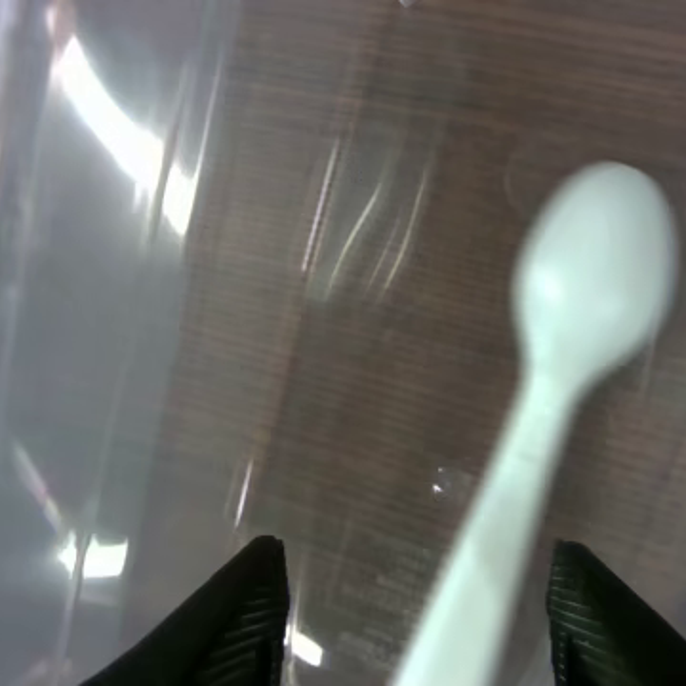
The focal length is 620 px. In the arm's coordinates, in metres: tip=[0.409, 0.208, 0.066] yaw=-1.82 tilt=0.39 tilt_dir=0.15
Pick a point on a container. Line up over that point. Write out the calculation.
Container: at (180, 206)
Where the gripper would land: (461, 451)
Gap right in the image: about -0.082 m
Gap up in the image: about 0.067 m
Image right, in the arm's axes = (cos(yaw), sin(yaw)) = (cos(-1.82), sin(-1.82)) = (-0.247, -0.969)
Image up, in the arm's axes = (-sin(yaw), cos(yaw)) = (0.969, -0.247)
Move = gap right * image right + gap up * image up = -0.082 * (-0.247, -0.969) + 0.067 * (0.969, -0.247) = (0.085, 0.063) m
Target = tip + move = (0.409, 0.208) + (0.085, 0.063) = (0.494, 0.271) m
Distance to move = sqrt(0.085^2 + 0.063^2) = 0.106 m
Lined up before the move (within 0.02 m)? 0.106 >= 0.02, so no
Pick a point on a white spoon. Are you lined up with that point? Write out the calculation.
White spoon: at (595, 282)
Where the gripper would land: (461, 451)
Gap right in the image: about 0.034 m
Gap up in the image: about 0.046 m
Image right, in the arm's axes = (cos(yaw), sin(yaw)) = (cos(-1.82), sin(-1.82)) = (-0.247, -0.969)
Image up, in the arm's axes = (-sin(yaw), cos(yaw)) = (0.969, -0.247)
Move = gap right * image right + gap up * image up = 0.034 * (-0.247, -0.969) + 0.046 * (0.969, -0.247) = (0.036, -0.044) m
Target = tip + move = (0.409, 0.208) + (0.036, -0.044) = (0.445, 0.164) m
Distance to move = sqrt(0.036^2 + (-0.044)^2) = 0.057 m
Lined up (within 0.02 m)? 0.057 >= 0.02, so no
